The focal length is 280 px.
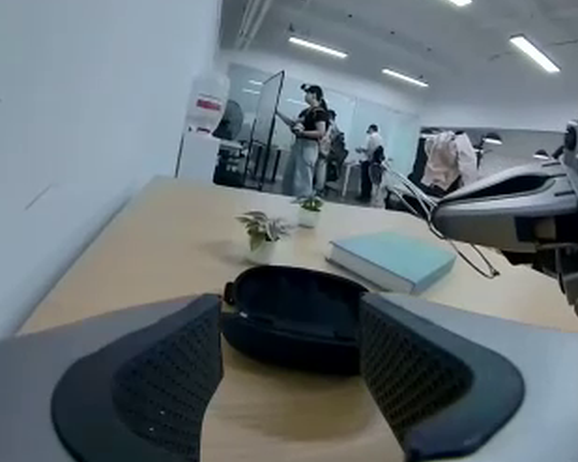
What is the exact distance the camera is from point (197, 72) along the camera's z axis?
2.092 m

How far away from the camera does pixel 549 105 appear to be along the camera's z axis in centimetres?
365.8

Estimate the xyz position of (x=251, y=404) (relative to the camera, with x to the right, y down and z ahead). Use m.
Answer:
(-0.029, 0.141, 0.221)

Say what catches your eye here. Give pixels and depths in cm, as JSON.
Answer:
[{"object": "case", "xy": [294, 318], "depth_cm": 33.8}]

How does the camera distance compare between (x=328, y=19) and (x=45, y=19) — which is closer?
(x=45, y=19)

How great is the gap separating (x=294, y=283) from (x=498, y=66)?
6539mm

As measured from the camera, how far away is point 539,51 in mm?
2549

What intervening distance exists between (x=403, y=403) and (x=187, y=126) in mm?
2334

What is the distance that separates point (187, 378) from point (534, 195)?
21.4cm

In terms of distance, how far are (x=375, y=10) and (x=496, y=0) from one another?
6.605ft

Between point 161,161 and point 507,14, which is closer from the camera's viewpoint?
point 161,161

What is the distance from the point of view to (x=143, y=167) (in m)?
0.926

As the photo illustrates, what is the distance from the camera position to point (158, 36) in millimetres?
663

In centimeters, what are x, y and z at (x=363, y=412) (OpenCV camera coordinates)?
(6.1, 15.7, 23.1)

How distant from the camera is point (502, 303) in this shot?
1.494ft

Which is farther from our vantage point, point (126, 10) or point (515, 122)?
point (515, 122)

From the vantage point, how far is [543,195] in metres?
0.147

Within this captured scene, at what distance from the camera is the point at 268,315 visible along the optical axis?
12.83 inches
